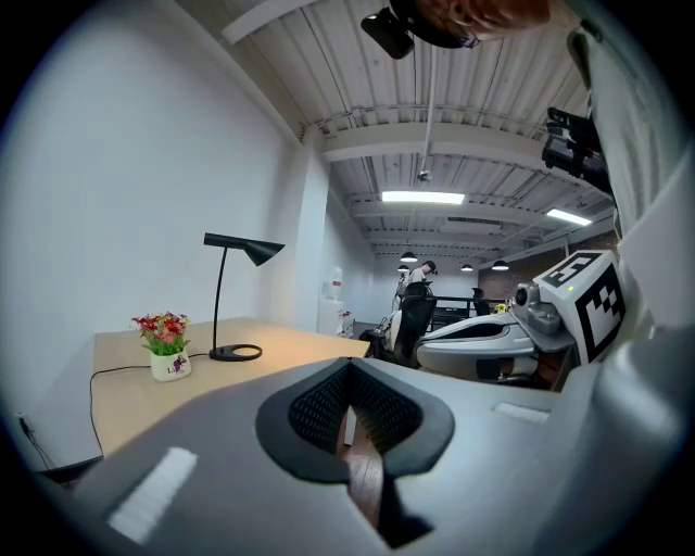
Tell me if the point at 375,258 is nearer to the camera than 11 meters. Yes
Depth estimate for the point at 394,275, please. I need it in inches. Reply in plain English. Seen from the camera, the point at 394,275 lies at a depth of 190.7 inches.
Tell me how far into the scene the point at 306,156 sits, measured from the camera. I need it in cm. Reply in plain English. The point at 306,156 has a depth from the camera of 151.4 centimeters.
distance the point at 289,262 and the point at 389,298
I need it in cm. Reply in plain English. The direct distance between the point at 289,262 and the point at 389,298 works out to 391.8 centimeters.
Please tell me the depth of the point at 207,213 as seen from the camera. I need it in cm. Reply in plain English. The depth of the point at 207,213 is 80.9 centimeters.
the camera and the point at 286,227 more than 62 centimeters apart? Yes
